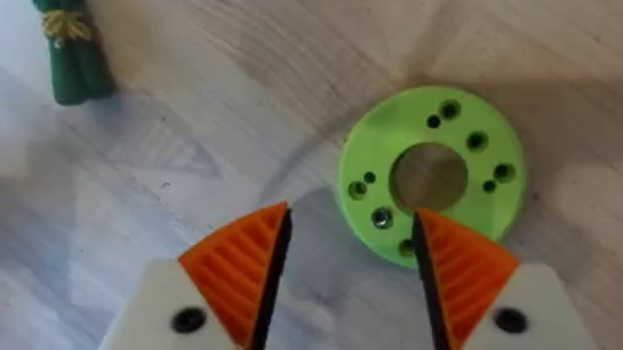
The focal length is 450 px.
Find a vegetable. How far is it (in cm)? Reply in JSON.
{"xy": [71, 55], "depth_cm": 23.7}
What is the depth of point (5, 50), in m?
0.269
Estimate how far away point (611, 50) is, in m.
0.203
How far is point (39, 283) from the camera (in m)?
0.297
